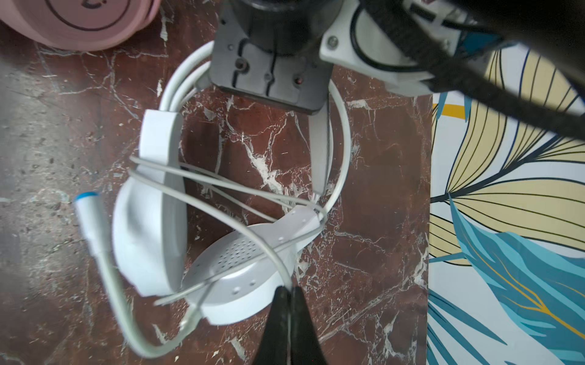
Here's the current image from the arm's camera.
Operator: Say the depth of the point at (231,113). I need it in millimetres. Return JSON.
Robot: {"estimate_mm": 230}
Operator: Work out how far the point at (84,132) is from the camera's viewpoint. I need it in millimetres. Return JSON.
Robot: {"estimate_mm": 183}
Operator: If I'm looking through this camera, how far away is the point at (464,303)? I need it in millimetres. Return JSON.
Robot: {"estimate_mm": 355}
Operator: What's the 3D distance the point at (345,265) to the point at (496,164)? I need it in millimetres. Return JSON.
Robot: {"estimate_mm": 267}
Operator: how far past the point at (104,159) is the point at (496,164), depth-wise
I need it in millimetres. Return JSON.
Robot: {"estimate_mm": 117}
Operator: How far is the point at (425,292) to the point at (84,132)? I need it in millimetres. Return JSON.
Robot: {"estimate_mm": 527}
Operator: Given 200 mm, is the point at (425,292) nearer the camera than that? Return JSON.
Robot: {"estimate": false}
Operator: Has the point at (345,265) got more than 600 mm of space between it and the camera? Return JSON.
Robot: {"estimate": false}
